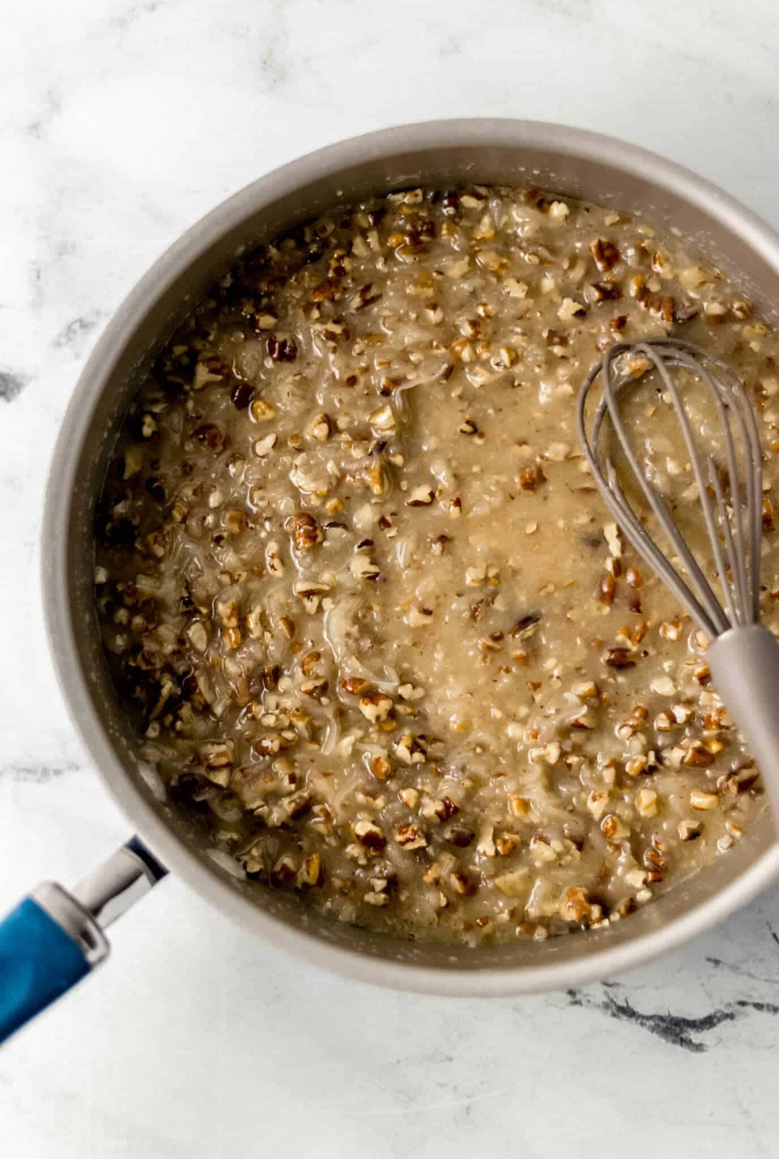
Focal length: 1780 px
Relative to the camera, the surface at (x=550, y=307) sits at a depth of 527 mm.
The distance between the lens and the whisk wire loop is 525 mm.
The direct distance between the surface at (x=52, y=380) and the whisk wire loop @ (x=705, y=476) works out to 207 mm.
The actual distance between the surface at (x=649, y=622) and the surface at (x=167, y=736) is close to 146 mm.
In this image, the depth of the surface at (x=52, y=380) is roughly 565 mm.
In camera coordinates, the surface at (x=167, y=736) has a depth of 528 mm.
